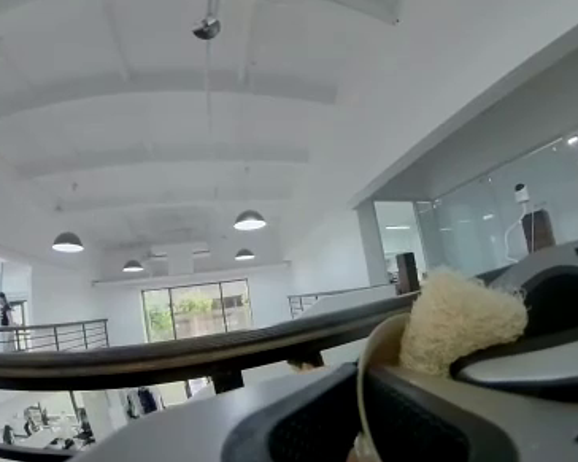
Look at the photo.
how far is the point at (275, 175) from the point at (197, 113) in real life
Roughly 6.7 ft.
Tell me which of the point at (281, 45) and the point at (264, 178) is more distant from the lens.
The point at (264, 178).
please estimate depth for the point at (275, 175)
Roughly 17.0 ft.
